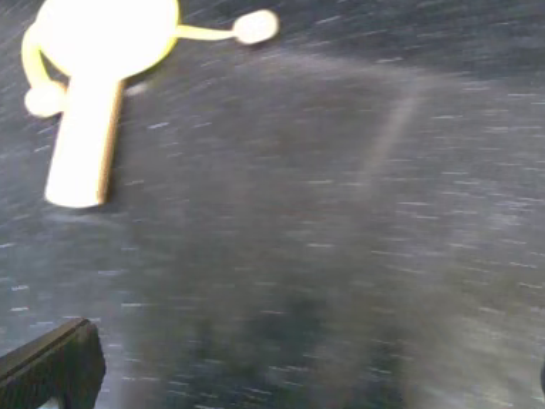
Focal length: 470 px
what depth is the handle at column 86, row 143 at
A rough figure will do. Approx. 17 centimeters
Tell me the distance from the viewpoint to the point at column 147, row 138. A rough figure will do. Approx. 19 centimeters
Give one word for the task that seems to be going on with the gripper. Reaching
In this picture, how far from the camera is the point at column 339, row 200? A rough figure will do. Approx. 18 centimeters
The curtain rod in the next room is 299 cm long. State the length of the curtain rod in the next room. 299 cm
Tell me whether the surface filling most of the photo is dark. Yes, the surface is dark.
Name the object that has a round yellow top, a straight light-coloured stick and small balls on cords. A rattle drum
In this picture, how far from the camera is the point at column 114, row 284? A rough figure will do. Approx. 17 centimeters
